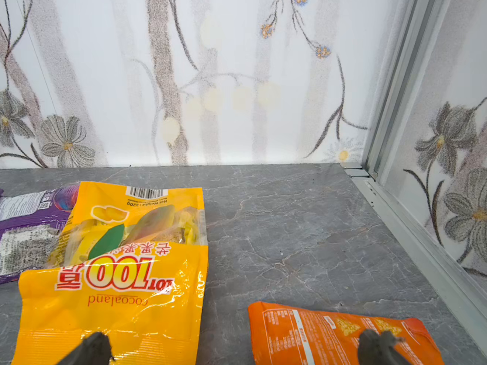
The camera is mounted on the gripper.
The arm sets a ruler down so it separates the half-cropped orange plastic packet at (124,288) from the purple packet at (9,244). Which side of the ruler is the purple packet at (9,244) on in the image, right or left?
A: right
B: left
B
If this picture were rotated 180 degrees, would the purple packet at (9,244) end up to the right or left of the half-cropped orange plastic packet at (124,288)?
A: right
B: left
A
